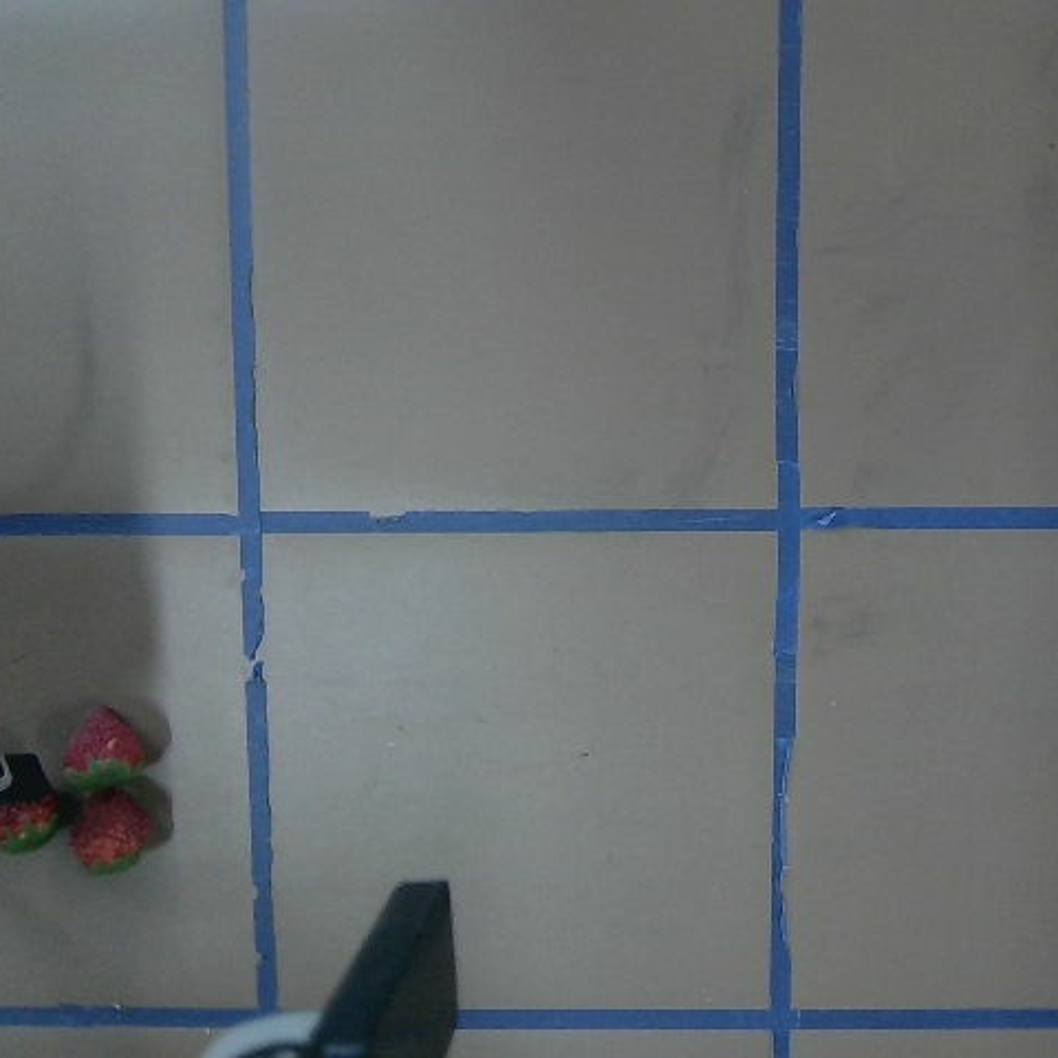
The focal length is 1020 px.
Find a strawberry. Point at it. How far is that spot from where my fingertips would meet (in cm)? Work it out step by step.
Where the fingertips would meet: at (757, 900), depth ≈ 16.0 cm
Strawberry: at (106, 754), depth ≈ 44.6 cm
Forward = object depth − fingertip depth = 44.6 − 16.0 = 28.6 cm
Right of the fingertips ≈ -26.3 cm
Down from the fingertips ≈ 3.9 cm
Straight-line distance = √(forward² + right² + down²) = √(28.6² + (-26.3)² + 3.9²) = 39.0 cm
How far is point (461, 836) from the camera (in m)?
0.474
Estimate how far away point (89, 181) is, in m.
0.448
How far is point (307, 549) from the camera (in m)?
0.462
